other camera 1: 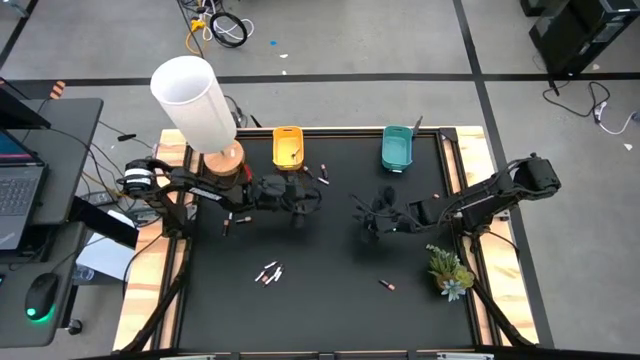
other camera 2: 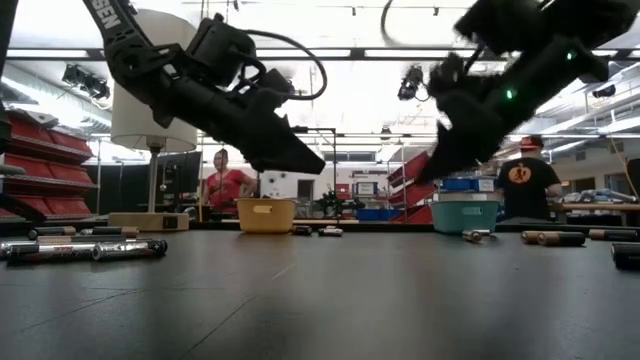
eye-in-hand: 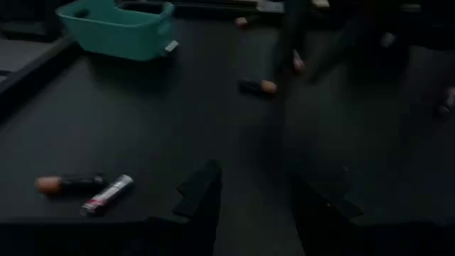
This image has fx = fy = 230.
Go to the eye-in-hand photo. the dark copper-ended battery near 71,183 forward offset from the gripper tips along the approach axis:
6.9 cm
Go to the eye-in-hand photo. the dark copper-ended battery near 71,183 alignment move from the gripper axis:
14.3 cm left / 5.2 cm down
